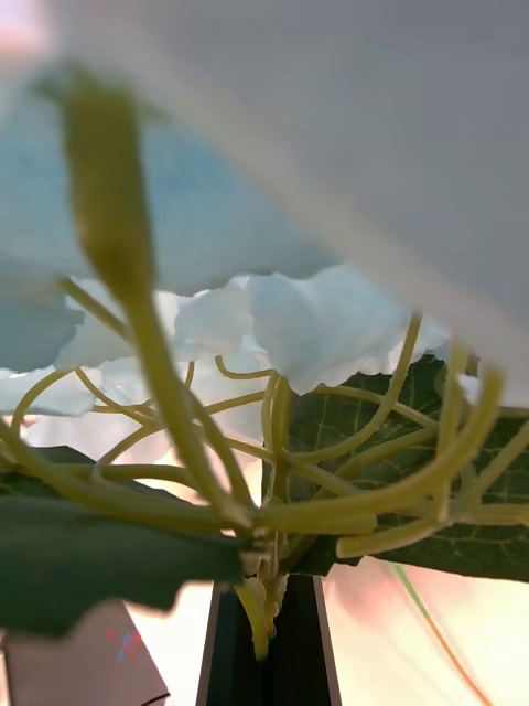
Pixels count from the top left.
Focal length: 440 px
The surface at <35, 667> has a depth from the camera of 227 centimeters.
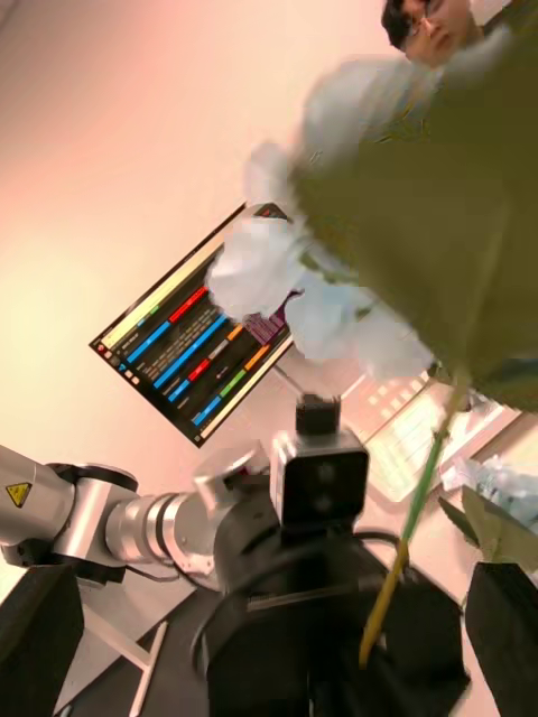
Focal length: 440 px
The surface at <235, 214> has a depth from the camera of 218 centimeters.
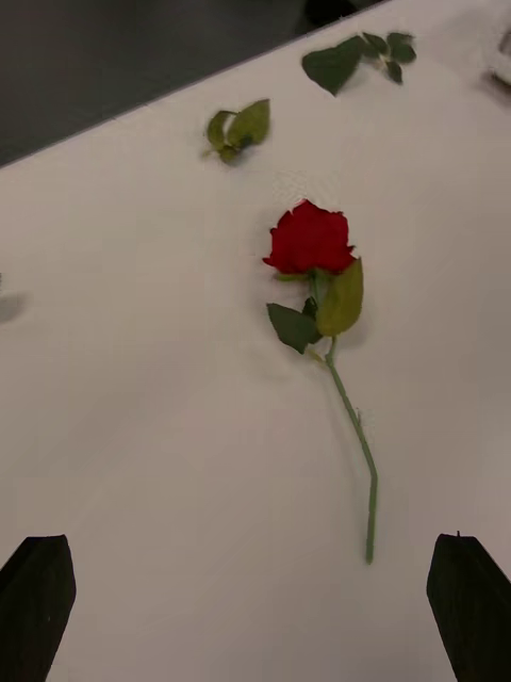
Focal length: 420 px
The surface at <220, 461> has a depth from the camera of 33 centimeters.
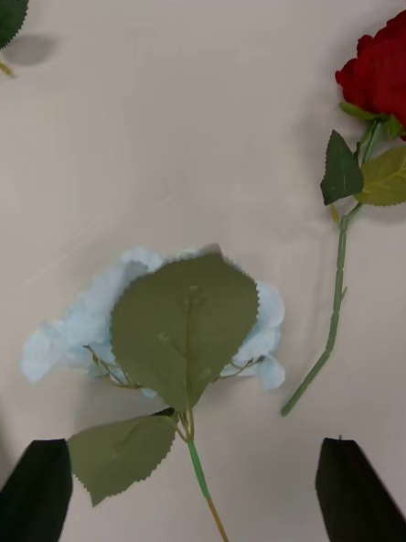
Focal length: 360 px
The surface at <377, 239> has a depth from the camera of 31 centimeters.
